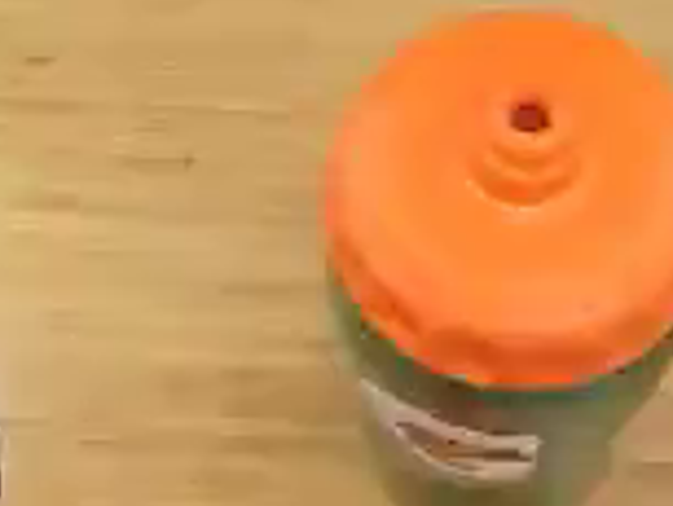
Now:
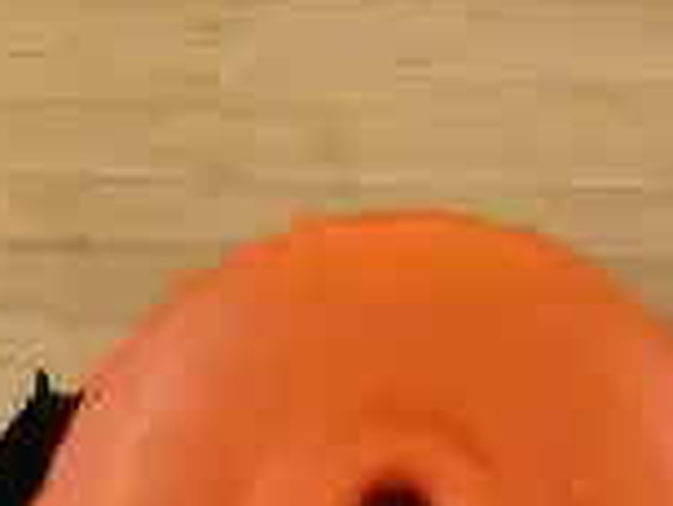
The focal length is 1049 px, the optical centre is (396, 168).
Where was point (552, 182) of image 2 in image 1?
hidden
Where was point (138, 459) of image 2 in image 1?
moved
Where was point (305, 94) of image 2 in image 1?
[381, 48]
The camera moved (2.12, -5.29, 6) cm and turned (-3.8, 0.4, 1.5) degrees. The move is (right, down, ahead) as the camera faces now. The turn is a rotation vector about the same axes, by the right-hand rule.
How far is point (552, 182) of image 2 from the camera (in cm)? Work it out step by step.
In image 1: hidden, so can't triangulate
Depth ≈ 35.7 cm
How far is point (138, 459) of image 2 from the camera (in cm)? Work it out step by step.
In image 1: it moved, so can't triangulate
Depth ≈ 10.0 cm
